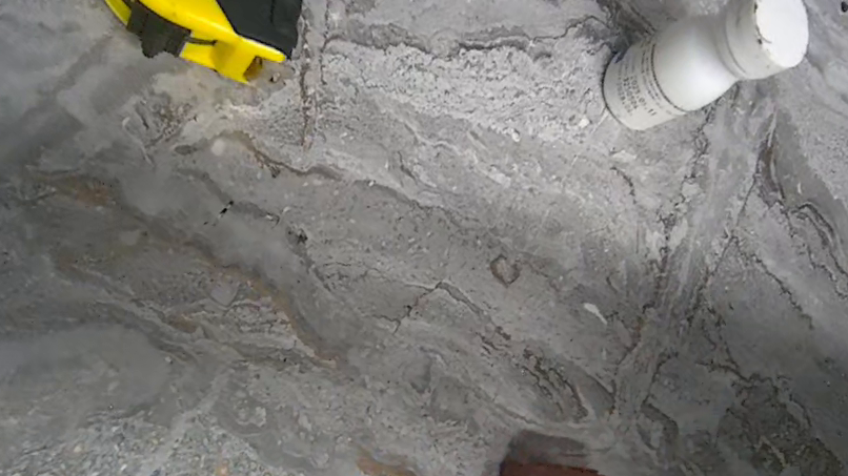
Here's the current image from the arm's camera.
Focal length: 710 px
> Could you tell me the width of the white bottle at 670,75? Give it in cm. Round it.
3 centimetres
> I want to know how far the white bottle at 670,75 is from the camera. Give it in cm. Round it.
29 centimetres
